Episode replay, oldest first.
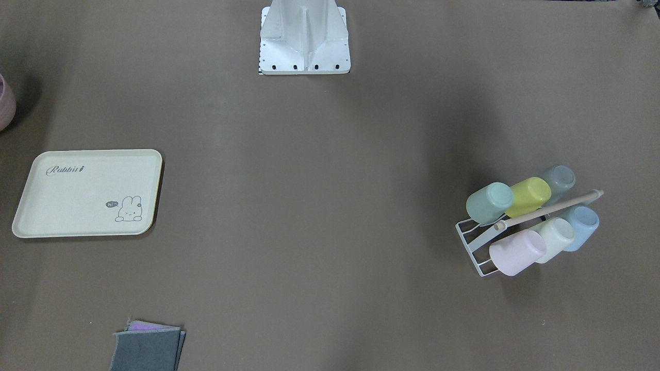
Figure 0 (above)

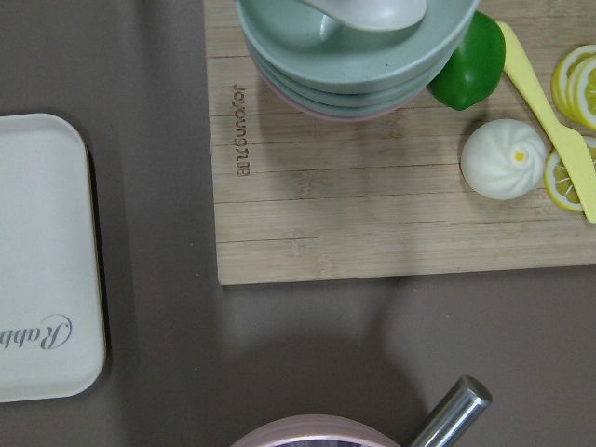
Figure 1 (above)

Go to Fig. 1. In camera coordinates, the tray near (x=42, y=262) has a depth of 0.35 m.
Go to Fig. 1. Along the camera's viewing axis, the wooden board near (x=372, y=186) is 0.33 m out.
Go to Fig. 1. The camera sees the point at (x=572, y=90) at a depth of 0.32 m.
